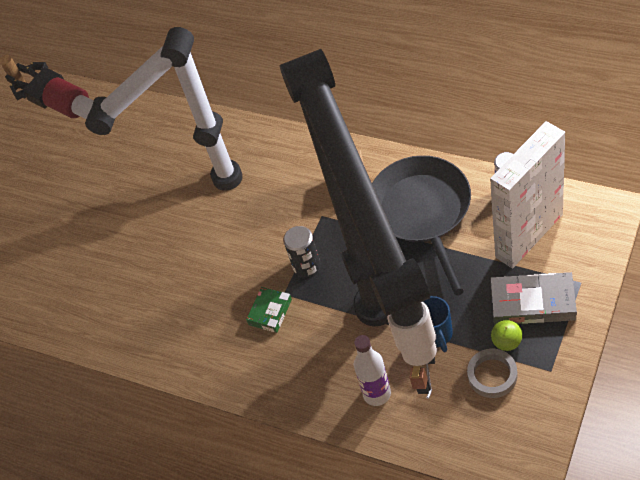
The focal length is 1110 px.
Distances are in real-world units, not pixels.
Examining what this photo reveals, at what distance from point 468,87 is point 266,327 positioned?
5.690 feet

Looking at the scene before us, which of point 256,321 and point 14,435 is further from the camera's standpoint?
point 14,435

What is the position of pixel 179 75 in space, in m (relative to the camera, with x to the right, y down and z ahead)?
(-0.303, -0.355, 2.388)

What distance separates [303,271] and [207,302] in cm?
23.5

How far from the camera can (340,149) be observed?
1903 millimetres

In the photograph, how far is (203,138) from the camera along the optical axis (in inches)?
100.43

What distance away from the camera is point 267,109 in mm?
3998

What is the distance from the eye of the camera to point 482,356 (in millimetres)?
2325

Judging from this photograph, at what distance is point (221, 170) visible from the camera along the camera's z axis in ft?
8.75

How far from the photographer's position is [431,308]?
2.39 meters

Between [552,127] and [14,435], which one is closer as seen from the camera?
[552,127]

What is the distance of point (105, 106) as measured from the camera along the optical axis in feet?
7.82

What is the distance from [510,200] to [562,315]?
0.29m

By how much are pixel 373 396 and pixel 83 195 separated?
0.96 meters

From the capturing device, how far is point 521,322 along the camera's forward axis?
2.37m

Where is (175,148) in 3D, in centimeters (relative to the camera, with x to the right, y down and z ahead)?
(-36.8, -23.3, 281.5)

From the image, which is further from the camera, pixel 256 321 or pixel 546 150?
pixel 256 321
